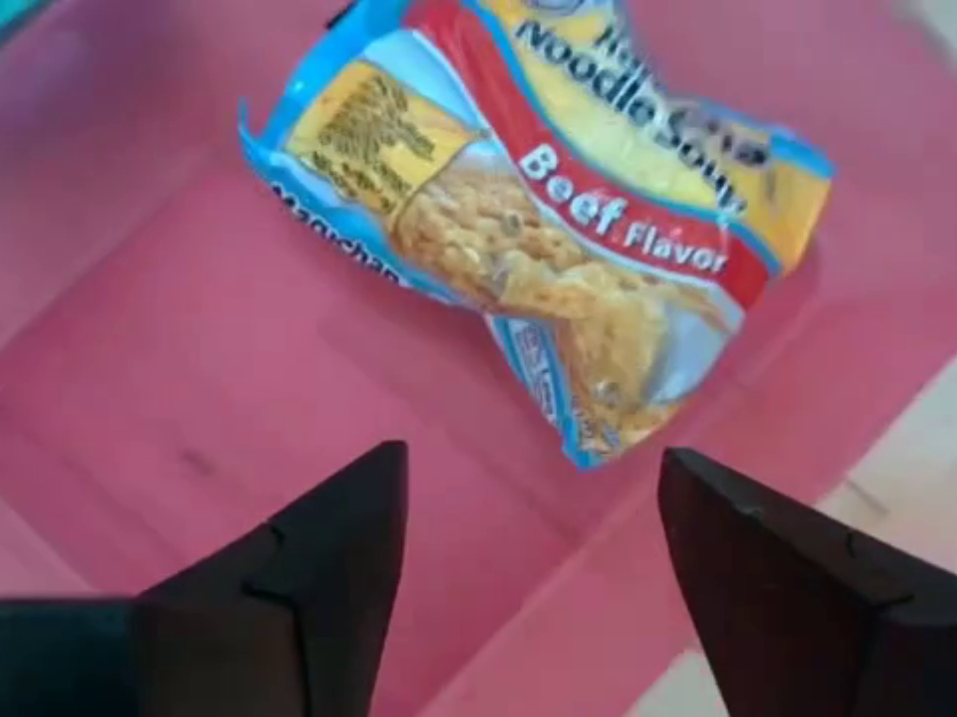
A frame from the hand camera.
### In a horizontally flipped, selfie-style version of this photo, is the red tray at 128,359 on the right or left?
Right.

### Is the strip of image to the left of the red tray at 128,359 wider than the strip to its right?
No.

